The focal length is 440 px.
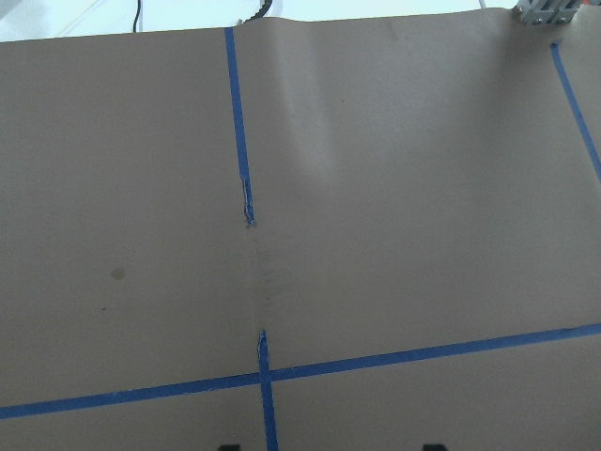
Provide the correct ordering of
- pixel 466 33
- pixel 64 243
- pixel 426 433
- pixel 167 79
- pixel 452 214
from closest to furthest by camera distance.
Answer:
pixel 426 433 < pixel 64 243 < pixel 452 214 < pixel 167 79 < pixel 466 33

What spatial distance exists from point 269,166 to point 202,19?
1.073 ft

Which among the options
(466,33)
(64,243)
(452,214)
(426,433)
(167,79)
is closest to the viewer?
(426,433)

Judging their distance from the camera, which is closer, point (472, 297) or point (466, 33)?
point (472, 297)

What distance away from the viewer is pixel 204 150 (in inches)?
18.67

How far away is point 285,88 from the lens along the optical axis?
50.5cm

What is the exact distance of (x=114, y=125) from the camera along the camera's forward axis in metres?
0.478

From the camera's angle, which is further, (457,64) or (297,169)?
(457,64)

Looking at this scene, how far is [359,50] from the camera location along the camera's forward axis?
20.80 inches

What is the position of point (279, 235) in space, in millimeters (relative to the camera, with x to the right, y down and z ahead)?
(-22, 7, 449)

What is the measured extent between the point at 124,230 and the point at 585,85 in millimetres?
560

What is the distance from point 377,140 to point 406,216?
9.4 centimetres

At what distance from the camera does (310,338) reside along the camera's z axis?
0.418 m

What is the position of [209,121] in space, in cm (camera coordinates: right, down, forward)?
(-10.1, -11.8, 48.6)

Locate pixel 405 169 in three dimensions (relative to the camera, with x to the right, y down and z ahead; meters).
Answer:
(0.115, -0.064, 0.481)

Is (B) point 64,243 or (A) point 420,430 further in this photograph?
(B) point 64,243

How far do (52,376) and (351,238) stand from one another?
310 millimetres

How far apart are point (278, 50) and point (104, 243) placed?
0.296 m

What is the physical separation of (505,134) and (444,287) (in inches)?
7.85

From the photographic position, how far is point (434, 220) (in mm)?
464

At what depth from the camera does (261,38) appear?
0.524 metres

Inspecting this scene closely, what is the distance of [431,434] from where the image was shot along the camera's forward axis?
398 millimetres

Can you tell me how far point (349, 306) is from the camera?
430 millimetres
